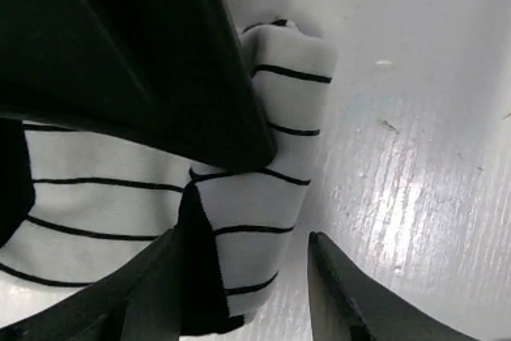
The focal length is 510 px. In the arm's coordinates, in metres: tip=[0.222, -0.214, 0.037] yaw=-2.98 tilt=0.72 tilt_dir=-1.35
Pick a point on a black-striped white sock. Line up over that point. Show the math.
Black-striped white sock: at (259, 196)
Where the gripper would land: (248, 236)
Offset right in the image ≈ 0.003 m
Offset up in the image ≈ 0.012 m
Image right, in the arm's axes = (cos(yaw), sin(yaw)) = (cos(-2.98), sin(-2.98)) = (-0.987, -0.161)
Image up, in the arm's axes = (-sin(yaw), cos(yaw)) = (0.161, -0.987)
Move = offset right * image right + offset up * image up = 0.003 * (-0.987, -0.161) + 0.012 * (0.161, -0.987) = (-0.001, -0.012) m
Goal = tip + move = (0.222, -0.214) + (-0.001, -0.012) = (0.221, -0.226) m
Length of the move = sqrt((-0.001)^2 + (-0.012)^2) = 0.012 m
Lined up before the move (within 0.02 m)? 0.012 < 0.02, so yes
